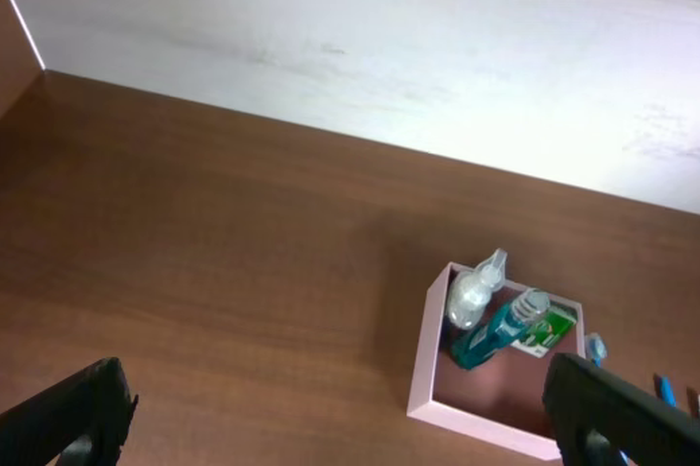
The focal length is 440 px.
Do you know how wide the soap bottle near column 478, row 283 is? About 4.5 centimeters.
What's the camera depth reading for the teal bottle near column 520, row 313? About 49.7 centimeters.
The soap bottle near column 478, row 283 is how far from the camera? About 52.0 centimeters.
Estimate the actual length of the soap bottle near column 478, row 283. About 11.0 centimeters.
